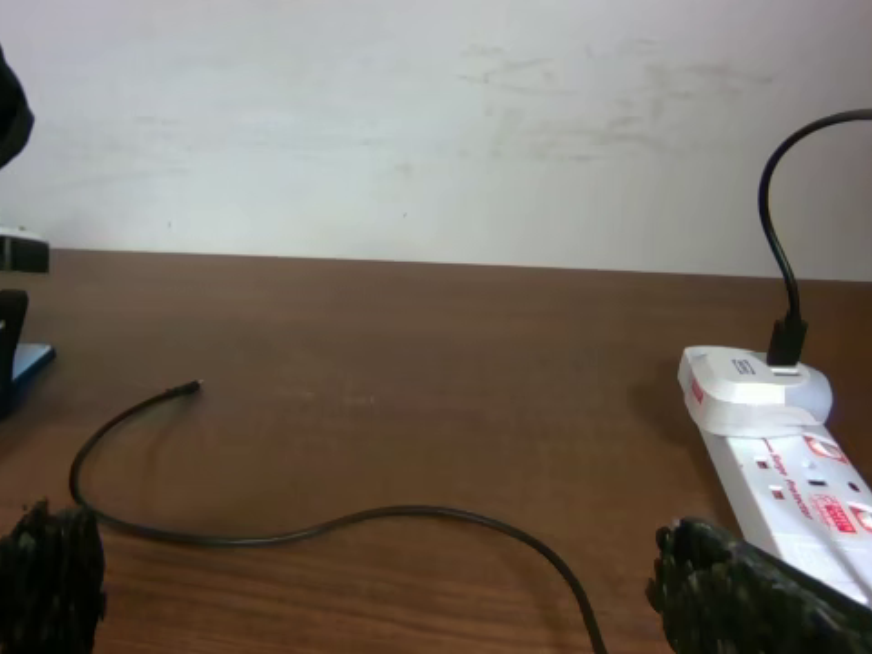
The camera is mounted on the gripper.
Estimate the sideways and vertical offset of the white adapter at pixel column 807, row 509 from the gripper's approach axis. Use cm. Right 20.4 centimeters, then down 13.0 centimeters
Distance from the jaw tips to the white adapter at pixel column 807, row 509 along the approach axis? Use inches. Roughly 6.0 inches
